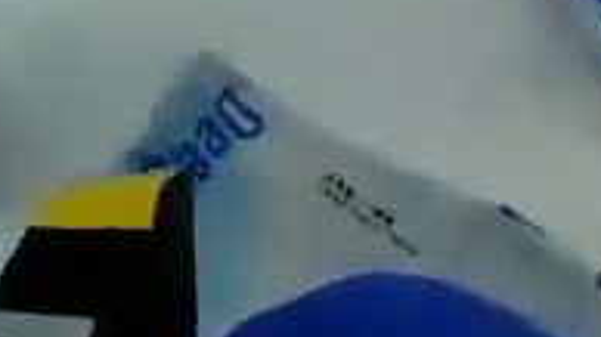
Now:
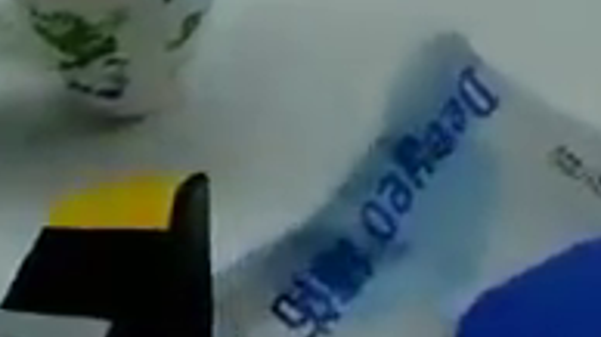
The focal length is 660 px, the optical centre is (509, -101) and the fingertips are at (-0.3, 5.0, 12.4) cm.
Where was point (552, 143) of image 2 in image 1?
[323, 170]
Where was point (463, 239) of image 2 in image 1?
[222, 267]
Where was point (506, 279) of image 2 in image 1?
[263, 312]
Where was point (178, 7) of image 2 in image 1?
out of view
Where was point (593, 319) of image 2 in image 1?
out of view
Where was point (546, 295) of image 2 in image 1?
[310, 331]
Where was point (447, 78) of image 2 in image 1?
[203, 98]
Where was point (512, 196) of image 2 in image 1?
[278, 224]
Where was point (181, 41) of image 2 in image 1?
out of view
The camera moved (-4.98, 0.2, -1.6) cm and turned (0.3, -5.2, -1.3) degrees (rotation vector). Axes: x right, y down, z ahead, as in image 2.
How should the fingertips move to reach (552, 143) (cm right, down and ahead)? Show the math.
In image 1: (323, 170)
Lens distortion: too large to triangulate
Depth ≈ 18.4 cm
Right of the camera ≈ 1.3 cm
Down from the camera ≈ 7.2 cm
From the fingertips = (right, down, depth) - fingertips = (1.3, 7.2, 18.4) - (-0.3, 5.0, 12.4) = (1.6, 2.2, 6.0) cm
Between the fingers? no
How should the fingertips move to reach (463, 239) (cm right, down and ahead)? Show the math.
In image 1: (222, 267)
Lens distortion: too large to triangulate
Depth ≈ 15.7 cm
Right of the camera ≈ -1.2 cm
Down from the camera ≈ 9.0 cm
From the fingertips = (right, down, depth) - fingertips = (-1.2, 9.0, 15.7) - (-0.3, 5.0, 12.4) = (-0.9, 4.0, 3.3) cm
Between the fingers? no
